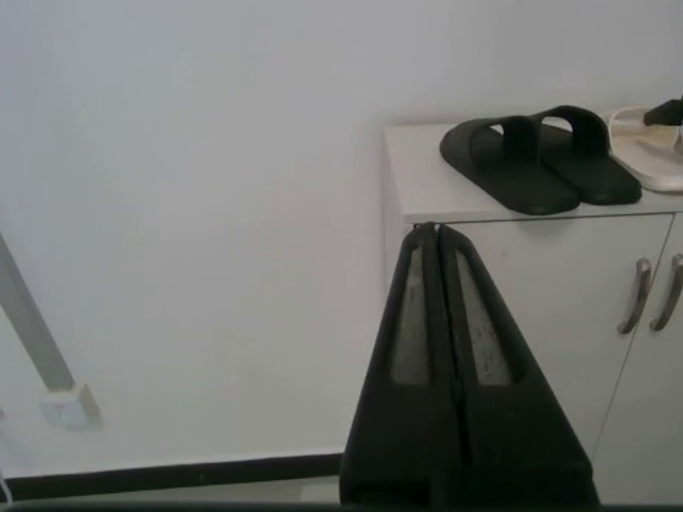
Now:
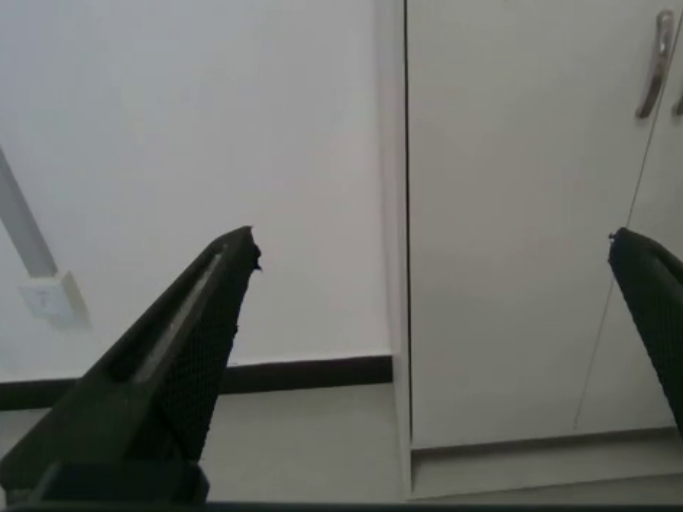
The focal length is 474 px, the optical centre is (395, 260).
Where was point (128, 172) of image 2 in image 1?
[143, 305]
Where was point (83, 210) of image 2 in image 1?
[99, 335]
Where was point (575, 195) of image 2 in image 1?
[561, 388]
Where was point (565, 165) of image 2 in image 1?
[552, 368]
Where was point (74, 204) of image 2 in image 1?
[91, 331]
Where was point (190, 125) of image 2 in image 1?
[203, 266]
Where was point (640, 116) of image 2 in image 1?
[622, 332]
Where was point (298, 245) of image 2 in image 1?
[303, 361]
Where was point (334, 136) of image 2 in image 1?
[340, 274]
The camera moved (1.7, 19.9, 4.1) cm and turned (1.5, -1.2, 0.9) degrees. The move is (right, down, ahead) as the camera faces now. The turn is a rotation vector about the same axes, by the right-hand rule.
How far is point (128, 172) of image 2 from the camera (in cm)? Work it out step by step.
Same point in image 1: (143, 305)
Lens distortion: small
Without the rotation = (143, 305) rotated by (-1.5, 1.2, -0.9) degrees = (156, 321)
Parallax in y = 321 − 172 = 149 px
Pixels from centre = 321 − 260 = 61 px
Depth = (focal length × move down − pixels from centre × move ahead) ÷ parallax = (474 × 19.9 − 61 × 4.1) ÷ 149 = (9432.6 − 250.1) ÷ 149 = 9182.5 ÷ 149 = 61.6 cm
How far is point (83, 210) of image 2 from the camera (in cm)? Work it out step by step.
Same point in image 1: (99, 335)
Lens distortion: small
Without the rotation = (99, 335) rotated by (-1.5, 1.2, -0.9) degrees = (113, 351)
Parallax in y = 351 − 210 = 141 px
Pixels from centre = 351 − 260 = 91 px
Depth = (focal length × move down − pixels from centre × move ahead) ÷ parallax = (474 × 19.9 − 91 × 4.1) ÷ 141 = (9432.6 − 373.1) ÷ 141 = 9059.5 ÷ 141 = 64.3 cm
